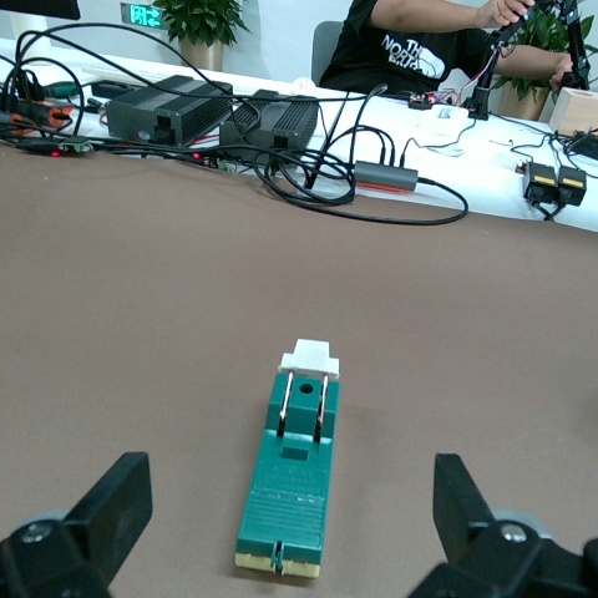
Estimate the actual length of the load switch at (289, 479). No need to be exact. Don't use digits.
one hundred thirty-nine millimetres
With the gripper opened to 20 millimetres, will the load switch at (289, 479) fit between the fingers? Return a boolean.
false
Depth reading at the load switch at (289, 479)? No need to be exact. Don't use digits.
two hundred sixty-three millimetres
